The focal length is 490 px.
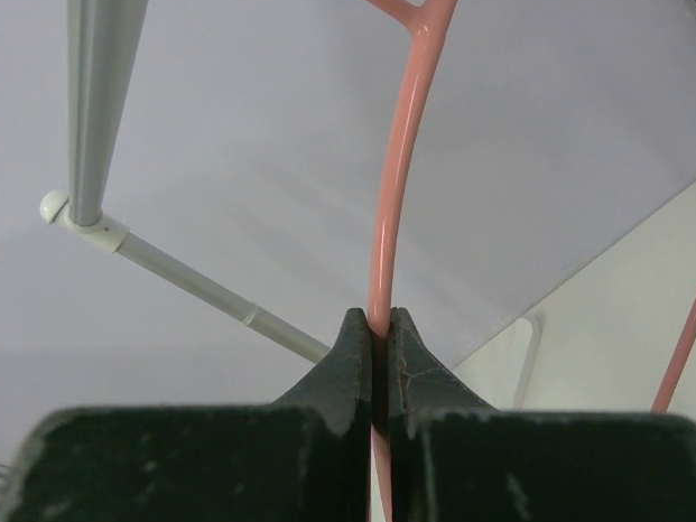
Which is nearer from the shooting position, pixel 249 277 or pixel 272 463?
pixel 272 463

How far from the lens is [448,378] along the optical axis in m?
0.090

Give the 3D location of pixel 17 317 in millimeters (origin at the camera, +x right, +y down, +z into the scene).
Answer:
(-454, 78, 704)

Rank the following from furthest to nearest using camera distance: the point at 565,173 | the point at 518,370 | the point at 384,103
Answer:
the point at 518,370
the point at 565,173
the point at 384,103

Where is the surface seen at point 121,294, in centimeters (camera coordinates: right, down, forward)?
(-30.5, 4.5, 68.1)

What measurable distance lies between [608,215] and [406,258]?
0.269 m

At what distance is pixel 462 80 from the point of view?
511mm

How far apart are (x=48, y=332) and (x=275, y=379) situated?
0.326 m

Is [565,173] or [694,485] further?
[565,173]

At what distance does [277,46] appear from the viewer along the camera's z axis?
0.497 m

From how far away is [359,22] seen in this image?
18.90 inches

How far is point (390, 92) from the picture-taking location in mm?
520

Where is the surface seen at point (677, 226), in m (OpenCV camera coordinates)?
(0.404, -0.042, 0.558)

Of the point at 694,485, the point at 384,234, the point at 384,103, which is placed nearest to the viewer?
the point at 694,485

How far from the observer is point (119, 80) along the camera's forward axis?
0.583 ft

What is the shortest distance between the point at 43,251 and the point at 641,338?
73.5 cm

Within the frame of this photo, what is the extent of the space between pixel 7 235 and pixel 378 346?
66.9 cm

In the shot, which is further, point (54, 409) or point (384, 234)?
point (54, 409)

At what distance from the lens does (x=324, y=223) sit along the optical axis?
617 millimetres

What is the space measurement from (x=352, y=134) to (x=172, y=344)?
1.369 ft

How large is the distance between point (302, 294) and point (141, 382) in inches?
12.27

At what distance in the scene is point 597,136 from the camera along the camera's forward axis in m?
0.544

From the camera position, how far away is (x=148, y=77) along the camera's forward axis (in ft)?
1.700
